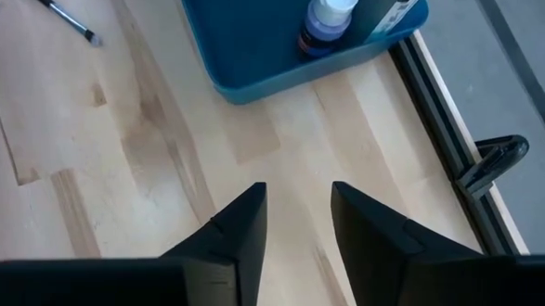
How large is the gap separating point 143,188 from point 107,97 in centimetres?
8.9

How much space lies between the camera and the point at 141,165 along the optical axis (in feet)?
0.87

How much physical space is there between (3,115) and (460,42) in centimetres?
150.9

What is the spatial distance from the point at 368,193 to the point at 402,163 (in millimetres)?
46

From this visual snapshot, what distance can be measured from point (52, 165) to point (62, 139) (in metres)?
0.02

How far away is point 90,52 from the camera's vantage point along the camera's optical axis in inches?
10.83

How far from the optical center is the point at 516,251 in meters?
0.27

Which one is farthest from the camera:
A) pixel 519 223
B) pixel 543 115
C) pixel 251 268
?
pixel 543 115

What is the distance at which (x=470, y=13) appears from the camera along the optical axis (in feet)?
4.23

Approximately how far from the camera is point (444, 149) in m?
0.28

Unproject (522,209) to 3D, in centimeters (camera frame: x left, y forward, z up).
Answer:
(-99.3, 118.1, -22.3)

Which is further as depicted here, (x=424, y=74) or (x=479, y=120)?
(x=479, y=120)

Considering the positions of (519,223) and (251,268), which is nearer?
(251,268)

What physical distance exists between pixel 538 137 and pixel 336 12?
1.49 meters

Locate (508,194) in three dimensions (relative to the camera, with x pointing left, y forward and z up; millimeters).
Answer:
(-941, 1185, -165)

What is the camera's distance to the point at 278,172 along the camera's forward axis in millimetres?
277

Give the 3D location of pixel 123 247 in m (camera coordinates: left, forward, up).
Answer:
(0.125, 0.255, -0.079)

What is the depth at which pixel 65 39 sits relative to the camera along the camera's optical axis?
0.28m

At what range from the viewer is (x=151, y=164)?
0.874 feet

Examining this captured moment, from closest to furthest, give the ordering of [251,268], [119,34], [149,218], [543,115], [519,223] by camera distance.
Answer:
[251,268] < [149,218] < [119,34] < [519,223] < [543,115]

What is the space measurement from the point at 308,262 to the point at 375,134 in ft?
0.44

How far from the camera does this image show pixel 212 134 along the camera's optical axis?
27.5cm

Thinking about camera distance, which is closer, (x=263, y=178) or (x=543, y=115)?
(x=263, y=178)
